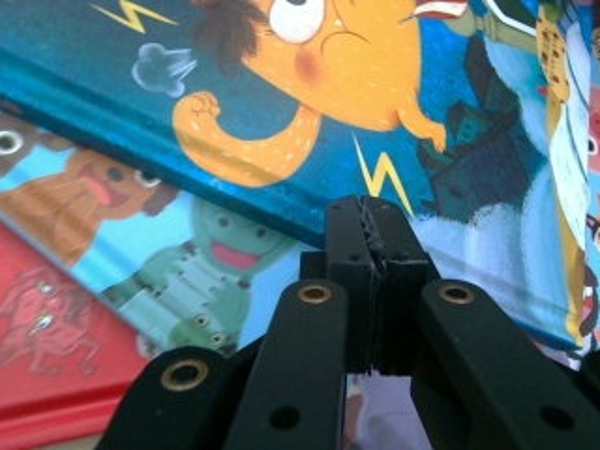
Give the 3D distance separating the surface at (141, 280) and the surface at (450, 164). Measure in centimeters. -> Approx. 9.2 cm
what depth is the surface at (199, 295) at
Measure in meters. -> Approx. 0.102 m
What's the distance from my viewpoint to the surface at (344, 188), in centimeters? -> Approx. 10.3 cm
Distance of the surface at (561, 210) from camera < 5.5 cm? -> No
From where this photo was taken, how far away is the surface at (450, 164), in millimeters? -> Approx. 120 mm
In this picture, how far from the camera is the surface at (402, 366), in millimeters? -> Approx. 80 mm
